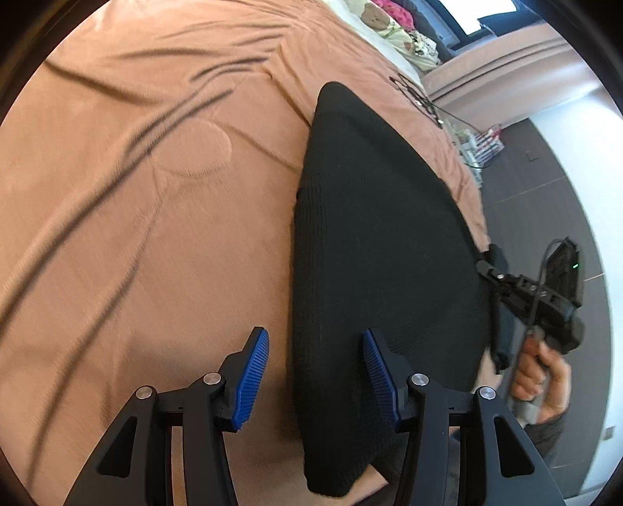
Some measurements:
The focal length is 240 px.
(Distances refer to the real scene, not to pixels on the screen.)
The distance from the spot at [361, 385] to the spot at [242, 124] is 18.9 centimeters.
The distance from the spot at [463, 168] to the spot at [157, 120] is 71.3 centimeters.
The distance from the spot at [142, 278] to the spot at [165, 218] is 3.2 centimeters.
The depth at the spot at [326, 393] is 11.0 centimeters.
The z-distance from the camera to the spot at [165, 218] is 10.0 centimeters.
Relative to the spot at [361, 385], the spot at [463, 168] is further back by 42.4 centimeters.
